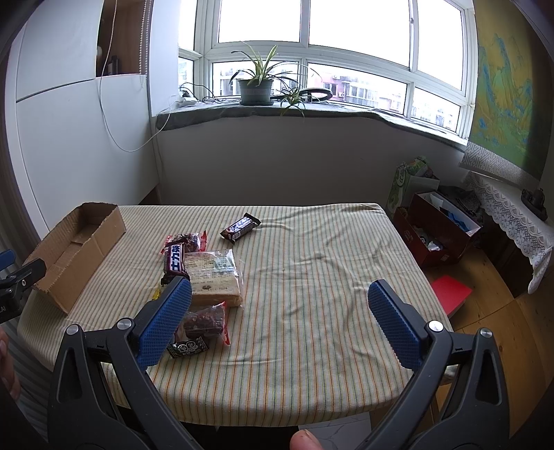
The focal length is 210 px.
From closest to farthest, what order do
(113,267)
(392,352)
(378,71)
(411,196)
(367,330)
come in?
(392,352), (367,330), (113,267), (411,196), (378,71)

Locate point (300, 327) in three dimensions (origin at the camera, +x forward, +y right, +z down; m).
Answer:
(0.249, 0.029, 0.141)

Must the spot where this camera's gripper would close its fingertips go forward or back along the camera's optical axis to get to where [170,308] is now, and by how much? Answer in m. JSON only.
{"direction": "back", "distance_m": 0.048}

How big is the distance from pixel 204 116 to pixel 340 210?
634 millimetres

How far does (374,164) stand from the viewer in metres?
0.847

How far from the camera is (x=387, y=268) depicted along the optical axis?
331 millimetres

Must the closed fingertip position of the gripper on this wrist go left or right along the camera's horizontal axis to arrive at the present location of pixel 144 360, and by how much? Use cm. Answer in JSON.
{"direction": "left", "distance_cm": 5.1}

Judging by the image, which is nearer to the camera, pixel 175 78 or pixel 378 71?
pixel 175 78

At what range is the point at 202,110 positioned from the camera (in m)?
0.722

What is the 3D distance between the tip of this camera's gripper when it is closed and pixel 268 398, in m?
0.163

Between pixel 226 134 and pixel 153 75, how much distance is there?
45.7 cm

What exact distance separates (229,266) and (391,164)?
0.860 m

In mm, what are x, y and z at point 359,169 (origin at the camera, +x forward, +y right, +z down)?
(860, 354, -214)

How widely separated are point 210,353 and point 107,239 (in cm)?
30.7

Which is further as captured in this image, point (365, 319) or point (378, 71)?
point (378, 71)

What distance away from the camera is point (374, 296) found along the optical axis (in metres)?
0.096

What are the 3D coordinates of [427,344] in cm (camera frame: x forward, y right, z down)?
(5.4, 5.6, 4.7)

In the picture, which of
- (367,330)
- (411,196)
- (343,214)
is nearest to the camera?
(367,330)

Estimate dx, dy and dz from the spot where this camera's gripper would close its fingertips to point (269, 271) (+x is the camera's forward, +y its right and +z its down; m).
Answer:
(0.205, -0.015, 0.047)

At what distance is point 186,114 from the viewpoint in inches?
28.56

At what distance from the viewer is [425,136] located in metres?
0.749

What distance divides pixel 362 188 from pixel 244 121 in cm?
58.7

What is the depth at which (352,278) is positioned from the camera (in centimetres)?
31.7

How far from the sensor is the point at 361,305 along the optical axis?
0.276 m

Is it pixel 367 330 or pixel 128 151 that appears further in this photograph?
pixel 128 151

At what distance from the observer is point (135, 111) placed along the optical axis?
61.2 centimetres

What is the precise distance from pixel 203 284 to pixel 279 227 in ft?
0.684
